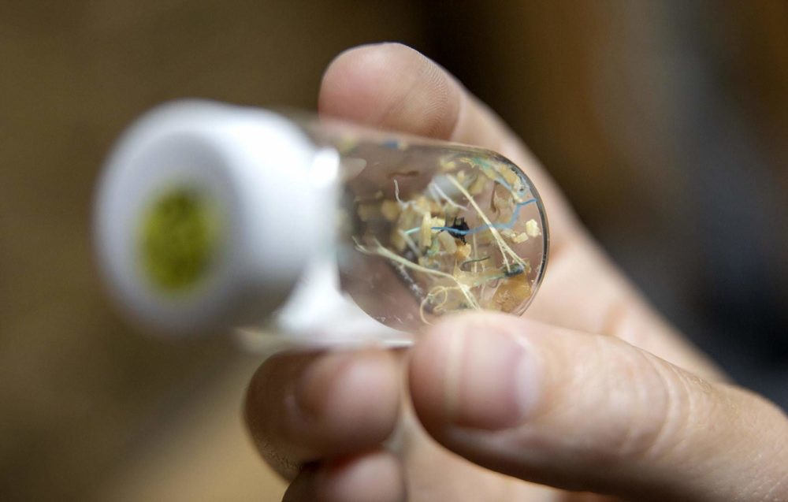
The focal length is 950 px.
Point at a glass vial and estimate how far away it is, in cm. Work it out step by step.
Position in the image: (309, 227)
Edge pixels: (94, 214), (545, 243)
Size in pixels = √((545 - 94)² + (243 - 214)²) = 452 px
Real size ≈ 5.4 cm
Distance from the camera = focal length · real size / size in pixels = 950 · 5.4 / 452 = 11.3 cm
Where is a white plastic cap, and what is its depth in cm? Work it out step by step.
Position in the image: (217, 217)
Edge pixels: (109, 283), (333, 150)
Size in pixels = √((333 - 109)² + (283 - 150)²) = 261 px
Real size ≈ 2.9 cm
Distance from the camera = focal length · real size / size in pixels = 950 · 2.9 / 261 = 10.6 cm
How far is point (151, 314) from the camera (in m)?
0.11
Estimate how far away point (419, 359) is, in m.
0.12
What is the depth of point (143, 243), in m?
0.11
